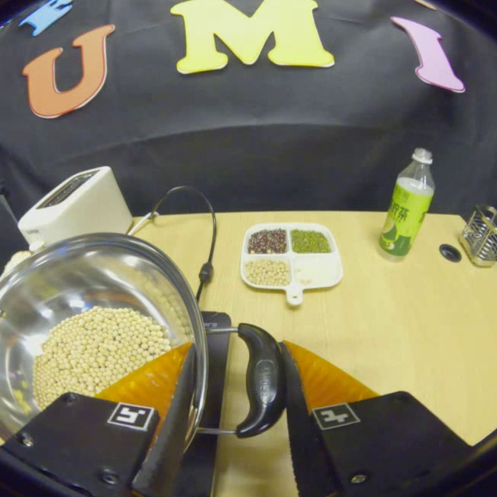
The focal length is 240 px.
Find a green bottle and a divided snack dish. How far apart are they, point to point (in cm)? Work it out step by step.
Green bottle: pixel (412, 195), depth ≈ 27.5 cm
Divided snack dish: pixel (314, 269), depth ≈ 35.6 cm
Gap across the image ≈ 18.2 cm
Depth gap = 35.6 − 27.5 = 8.1 cm
Total distance = √(gap across the image² + depth gap²) = √(18.2² + 8.1²) = 19.9 cm
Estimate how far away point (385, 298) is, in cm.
30.5
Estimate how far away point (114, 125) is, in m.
0.48
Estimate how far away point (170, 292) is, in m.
0.19
